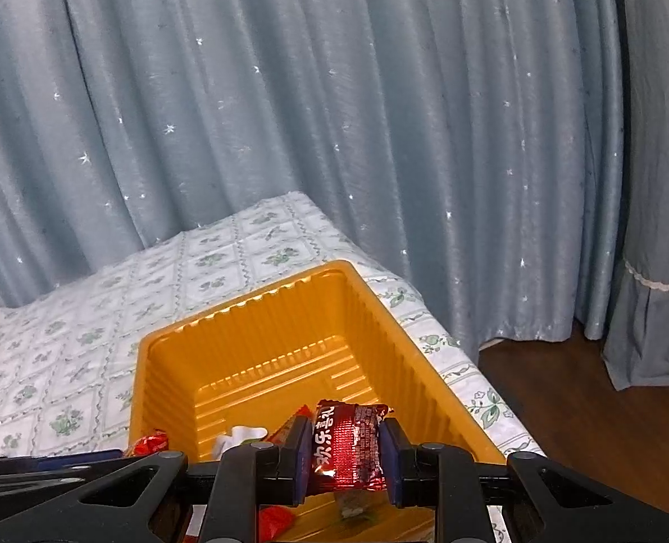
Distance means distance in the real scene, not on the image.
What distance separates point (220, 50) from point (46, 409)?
0.66m

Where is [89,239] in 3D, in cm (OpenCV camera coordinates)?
(-49.2, -7.9, 74.8)

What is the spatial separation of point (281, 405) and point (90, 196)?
62.4 centimetres

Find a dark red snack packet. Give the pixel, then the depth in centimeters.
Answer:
[349,441], 12.8 centimeters

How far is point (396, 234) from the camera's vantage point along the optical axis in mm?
1023

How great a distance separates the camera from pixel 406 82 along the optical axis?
2.658 ft

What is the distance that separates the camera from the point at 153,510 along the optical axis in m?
0.06

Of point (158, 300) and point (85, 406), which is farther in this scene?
point (158, 300)

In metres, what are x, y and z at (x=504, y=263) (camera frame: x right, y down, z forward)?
(0.507, -0.032, 1.197)

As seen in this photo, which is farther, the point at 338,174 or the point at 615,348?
the point at 615,348

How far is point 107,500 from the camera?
65 mm

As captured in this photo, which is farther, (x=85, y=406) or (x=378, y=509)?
(x=85, y=406)

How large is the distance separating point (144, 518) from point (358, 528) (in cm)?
21.0

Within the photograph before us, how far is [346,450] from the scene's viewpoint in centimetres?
12.5

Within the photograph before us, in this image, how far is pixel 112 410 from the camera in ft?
1.27

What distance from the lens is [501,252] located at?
1179mm

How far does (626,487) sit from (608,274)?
25.05 inches

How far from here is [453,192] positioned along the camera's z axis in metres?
0.91
